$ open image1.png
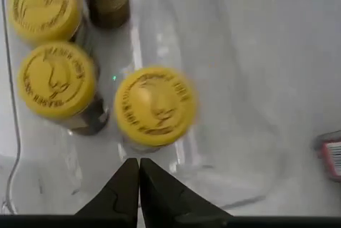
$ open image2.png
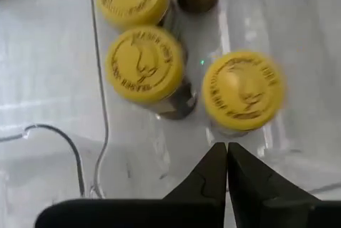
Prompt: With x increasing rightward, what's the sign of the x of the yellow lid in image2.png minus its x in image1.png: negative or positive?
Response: positive

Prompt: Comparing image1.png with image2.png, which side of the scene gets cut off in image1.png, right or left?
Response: left

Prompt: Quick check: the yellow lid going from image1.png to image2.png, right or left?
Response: right

